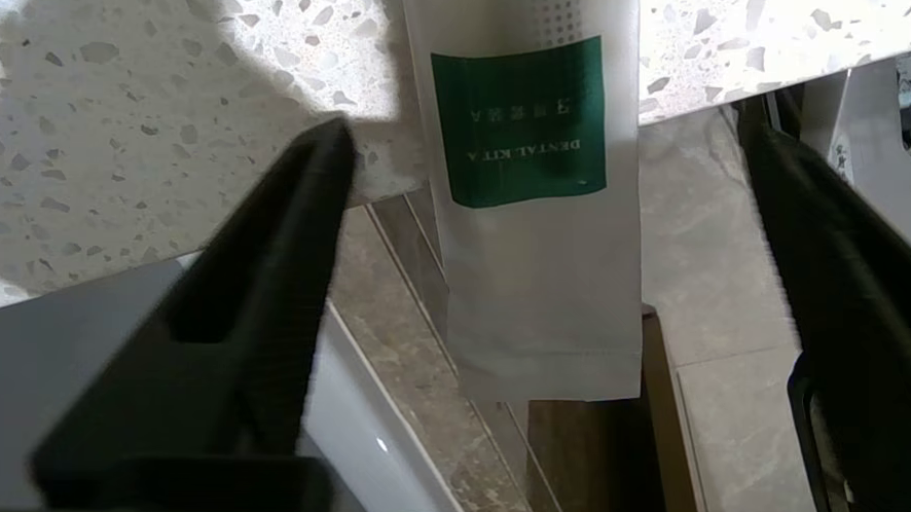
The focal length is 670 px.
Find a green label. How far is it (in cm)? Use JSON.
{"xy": [518, 101], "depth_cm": 10.9}
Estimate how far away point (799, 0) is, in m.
0.11
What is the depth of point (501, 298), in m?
0.13
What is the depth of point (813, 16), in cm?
11.1
